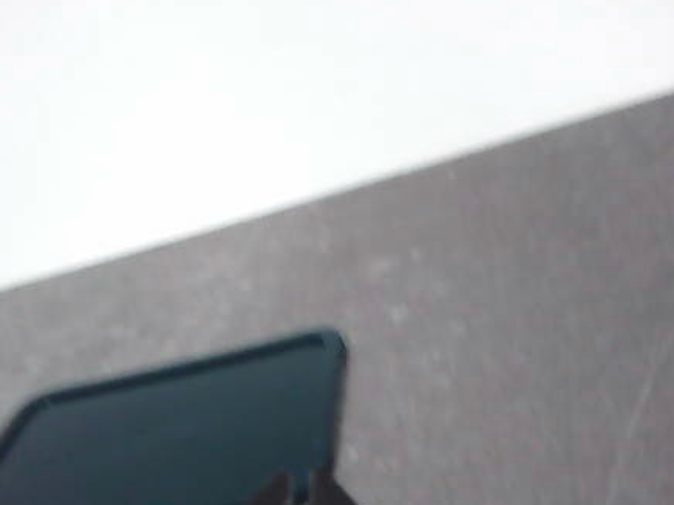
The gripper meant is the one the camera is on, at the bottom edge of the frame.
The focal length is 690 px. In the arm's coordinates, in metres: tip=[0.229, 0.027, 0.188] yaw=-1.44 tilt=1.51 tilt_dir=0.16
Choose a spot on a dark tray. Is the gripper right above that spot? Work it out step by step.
Dark tray: pixel (147, 457)
Spot straight below the gripper: below the picture
Gap right in the picture ~ -0.157 m
Gap up in the picture ~ 0.263 m
Picture right, in the arm's axes = (cos(yaw), sin(yaw)) = (cos(-1.44), sin(-1.44)) = (0.130, -0.991)
Picture up, in the arm's axes = (-sin(yaw), cos(yaw)) = (0.991, 0.130)
Move = gap right * picture right + gap up * picture up = -0.157 * (0.130, -0.991) + 0.263 * (0.991, 0.130) = (0.240, 0.190) m
Goal = tip + move = (0.229, 0.027) + (0.240, 0.190) = (0.469, 0.217) m
Length of the move = sqrt(0.240**2 + 0.190**2) = 0.306 m
Lined up (within 0.02 m)? 0.306 >= 0.02, so no
